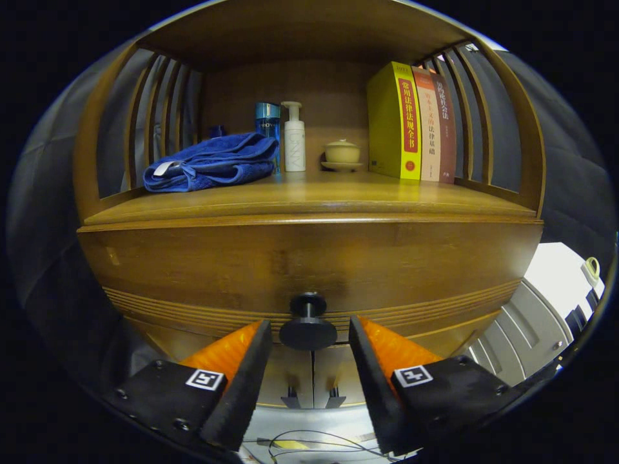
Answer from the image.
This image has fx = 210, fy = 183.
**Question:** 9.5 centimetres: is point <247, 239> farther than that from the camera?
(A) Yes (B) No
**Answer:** A

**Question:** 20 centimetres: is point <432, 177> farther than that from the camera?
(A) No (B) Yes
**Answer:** B

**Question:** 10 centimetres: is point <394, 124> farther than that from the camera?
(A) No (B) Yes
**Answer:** B

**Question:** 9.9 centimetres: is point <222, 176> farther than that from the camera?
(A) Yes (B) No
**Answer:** A

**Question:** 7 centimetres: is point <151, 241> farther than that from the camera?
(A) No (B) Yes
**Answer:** B

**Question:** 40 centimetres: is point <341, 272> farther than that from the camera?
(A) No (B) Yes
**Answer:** A

